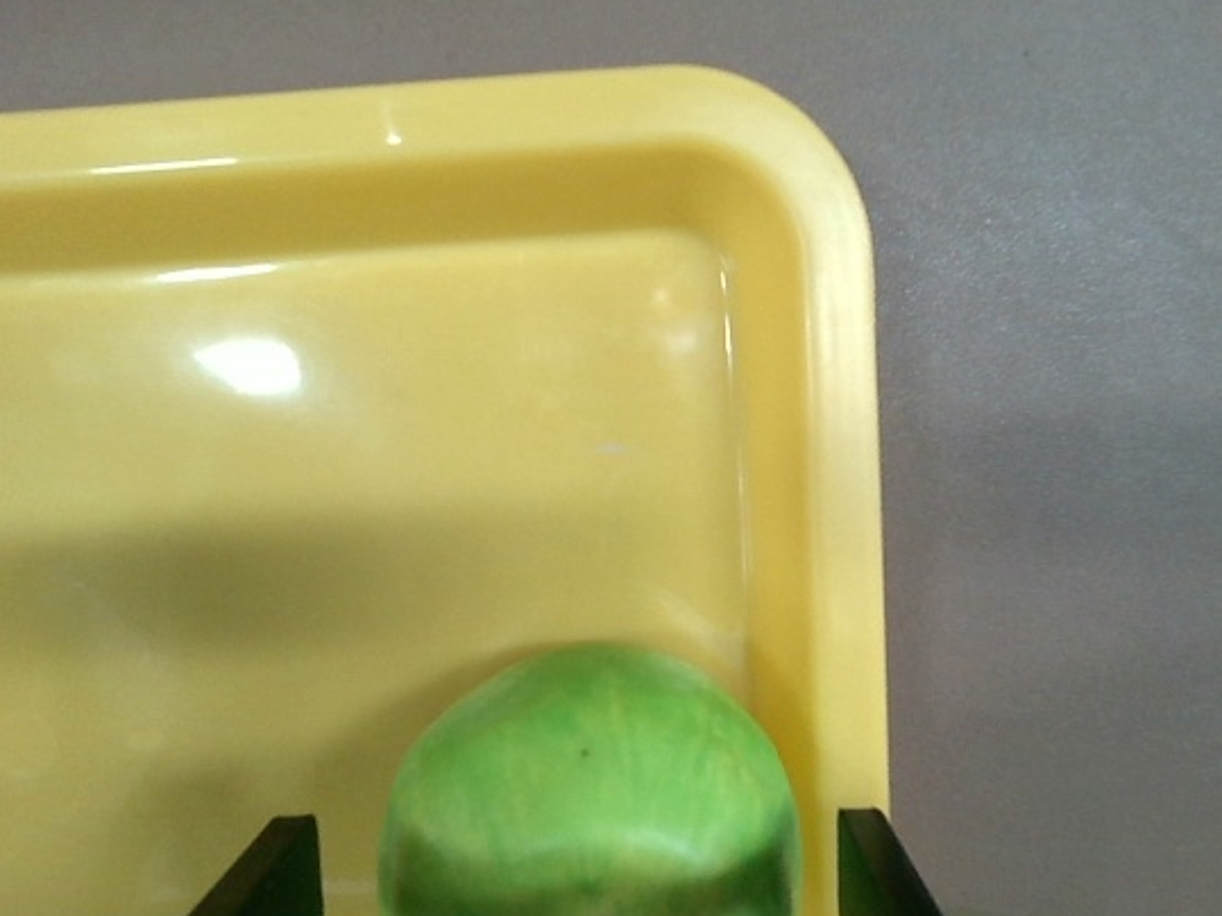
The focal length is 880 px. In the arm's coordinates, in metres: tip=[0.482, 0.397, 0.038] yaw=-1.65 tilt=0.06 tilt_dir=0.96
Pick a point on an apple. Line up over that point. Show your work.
Apple: pixel (590, 835)
Where the gripper would land: (580, 828)
Error right in the picture ≈ 0.005 m
Error up in the picture ≈ 0.012 m
Picture right, in the arm's axes = (cos(yaw), sin(yaw)) = (cos(-1.65), sin(-1.65)) = (-0.079, -0.997)
Picture up, in the arm's axes = (-sin(yaw), cos(yaw)) = (0.997, -0.079)
Move = error right × picture right + error up × picture up = 0.005 × (-0.079, -0.997) + 0.012 × (0.997, -0.079) = (0.012, -0.006) m
Goal = tip + move = (0.482, 0.397) + (0.012, -0.006) = (0.494, 0.391) m
Length of the move = √(0.012² + (-0.006)²) = 0.013 m
Lined up before moving (within 0.02 m)? 0.013 < 0.02, so yes
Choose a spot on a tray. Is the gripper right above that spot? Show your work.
Tray: pixel (332, 402)
Where the gripper would land: (580, 828)
Error right in the picture ≈ -0.057 m
Error up in the picture ≈ 0.081 m
Picture right, in the arm's axes = (cos(yaw), sin(yaw)) = (cos(-1.65), sin(-1.65)) = (-0.079, -0.997)
Picture up, in the arm's axes = (-sin(yaw), cos(yaw)) = (0.997, -0.079)
Move = error right × picture right + error up × picture up = -0.057 × (-0.079, -0.997) + 0.081 × (0.997, -0.079) = (0.085, 0.050) m
Goal = tip + move = (0.482, 0.397) + (0.085, 0.050) = (0.567, 0.447) m
Length of the move = √(0.085² + 0.050²) = 0.099 m
Lined up (within 0.02 m)? 0.099 ≥ 0.02, so no
